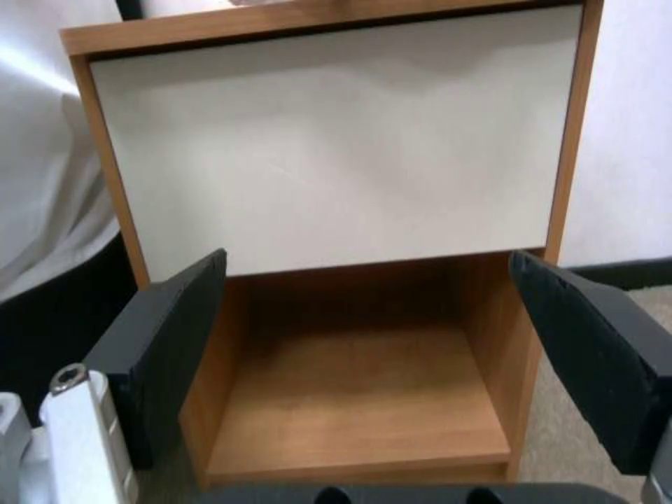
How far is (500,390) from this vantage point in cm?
41.5

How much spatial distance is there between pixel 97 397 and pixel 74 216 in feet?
1.10

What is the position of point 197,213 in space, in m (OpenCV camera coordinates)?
(-0.119, -0.024, 0.291)

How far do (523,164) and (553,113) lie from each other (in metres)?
0.03

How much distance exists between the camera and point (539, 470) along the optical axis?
47.5cm

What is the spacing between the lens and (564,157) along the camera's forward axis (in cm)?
26.9

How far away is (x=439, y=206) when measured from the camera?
0.938 feet

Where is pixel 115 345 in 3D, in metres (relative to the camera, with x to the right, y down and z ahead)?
(-0.052, 0.016, 0.079)

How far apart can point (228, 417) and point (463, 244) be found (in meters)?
0.36

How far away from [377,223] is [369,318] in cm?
31.3

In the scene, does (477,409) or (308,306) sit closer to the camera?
(477,409)

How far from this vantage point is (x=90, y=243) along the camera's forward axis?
34.8 centimetres

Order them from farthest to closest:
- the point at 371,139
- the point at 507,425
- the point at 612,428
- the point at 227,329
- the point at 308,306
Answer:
the point at 308,306, the point at 227,329, the point at 507,425, the point at 371,139, the point at 612,428

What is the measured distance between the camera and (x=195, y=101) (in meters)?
0.25

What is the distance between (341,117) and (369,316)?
376mm

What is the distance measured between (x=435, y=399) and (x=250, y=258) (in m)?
0.30

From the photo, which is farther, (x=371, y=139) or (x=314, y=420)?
(x=314, y=420)

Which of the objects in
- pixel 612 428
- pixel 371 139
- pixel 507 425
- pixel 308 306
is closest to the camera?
pixel 612 428

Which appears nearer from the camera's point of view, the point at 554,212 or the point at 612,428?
the point at 612,428

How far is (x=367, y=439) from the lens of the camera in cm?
43.8

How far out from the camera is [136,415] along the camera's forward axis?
0.242 ft

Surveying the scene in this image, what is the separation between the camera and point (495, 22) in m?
0.23

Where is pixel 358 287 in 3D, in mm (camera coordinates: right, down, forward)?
(39, 50, 644)
